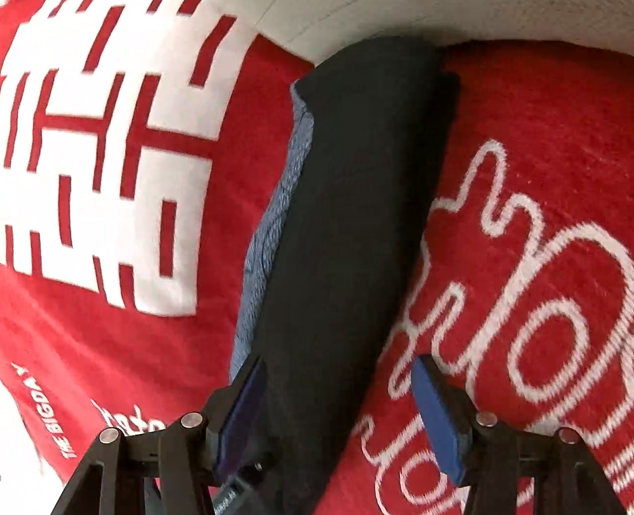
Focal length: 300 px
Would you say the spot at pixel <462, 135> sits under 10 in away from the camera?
Yes.
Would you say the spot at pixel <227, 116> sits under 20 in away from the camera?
Yes.
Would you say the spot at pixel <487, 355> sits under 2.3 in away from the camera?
No.
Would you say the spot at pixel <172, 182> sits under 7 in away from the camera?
No.
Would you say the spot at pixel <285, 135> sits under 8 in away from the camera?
No.
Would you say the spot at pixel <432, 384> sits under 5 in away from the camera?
Yes.
